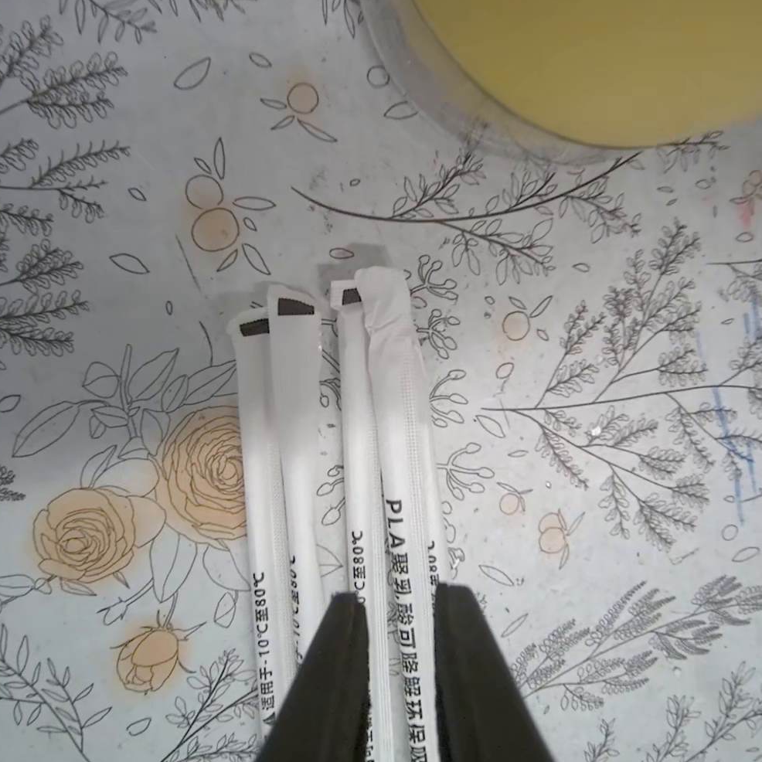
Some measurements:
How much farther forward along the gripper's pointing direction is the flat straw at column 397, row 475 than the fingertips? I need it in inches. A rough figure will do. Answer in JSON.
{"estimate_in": 2}
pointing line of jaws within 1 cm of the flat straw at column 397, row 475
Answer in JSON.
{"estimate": false}
